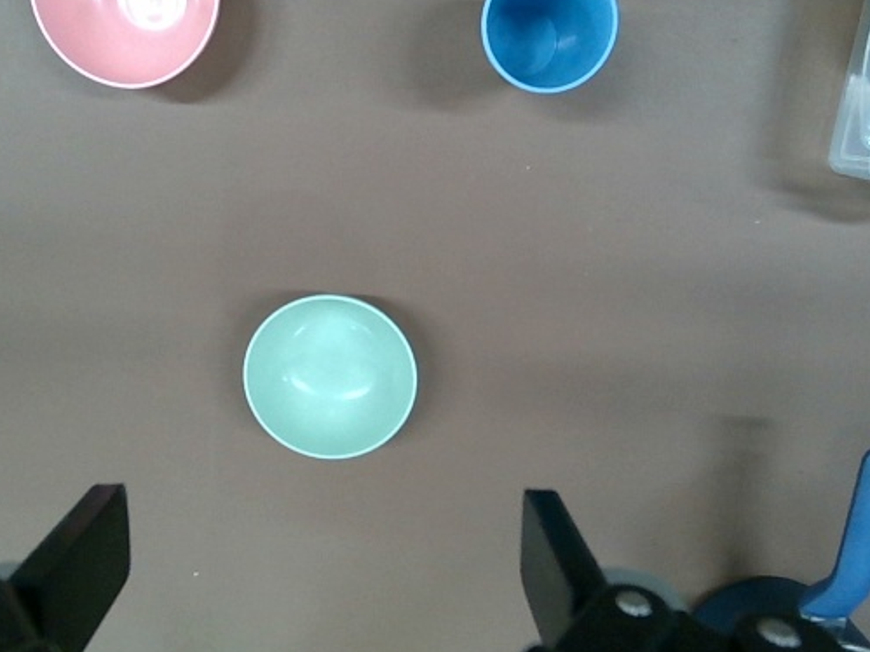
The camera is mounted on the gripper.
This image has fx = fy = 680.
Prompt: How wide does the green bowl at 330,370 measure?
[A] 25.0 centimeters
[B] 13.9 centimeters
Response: [B]

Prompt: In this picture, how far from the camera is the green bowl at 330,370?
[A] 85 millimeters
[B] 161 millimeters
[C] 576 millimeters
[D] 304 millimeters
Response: [C]

